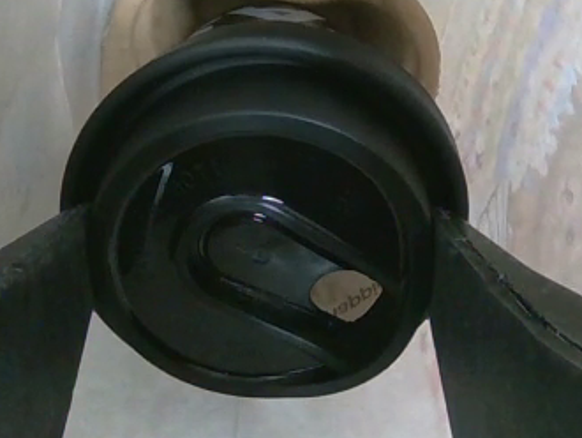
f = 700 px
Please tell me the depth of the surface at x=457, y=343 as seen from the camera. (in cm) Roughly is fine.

approx. 12 centimeters

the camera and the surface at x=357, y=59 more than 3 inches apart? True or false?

true

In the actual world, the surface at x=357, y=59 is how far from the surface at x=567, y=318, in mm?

approx. 65 millimeters

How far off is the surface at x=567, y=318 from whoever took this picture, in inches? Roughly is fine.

approx. 3 inches

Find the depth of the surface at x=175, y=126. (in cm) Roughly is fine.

approx. 12 centimeters

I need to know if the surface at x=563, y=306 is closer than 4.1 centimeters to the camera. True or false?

false

